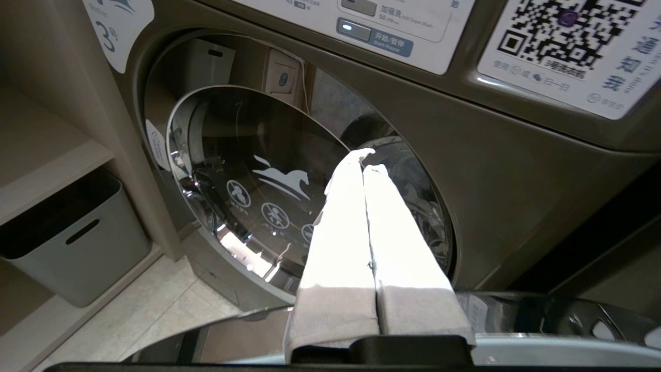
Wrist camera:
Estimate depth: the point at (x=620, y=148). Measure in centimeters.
19.3 cm.
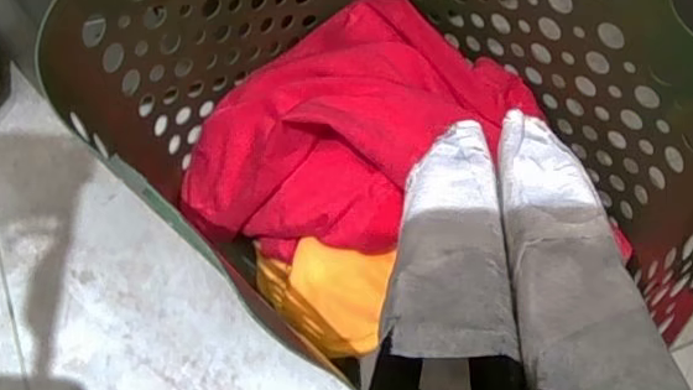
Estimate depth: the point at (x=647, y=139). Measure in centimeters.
52.8 cm.
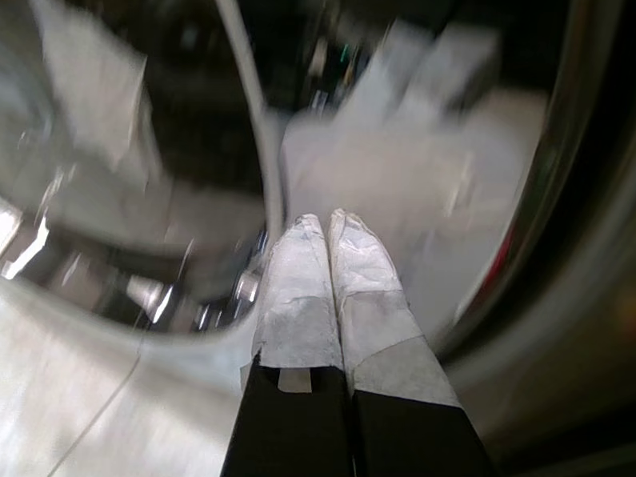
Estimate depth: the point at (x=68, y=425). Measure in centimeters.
62.4 cm.
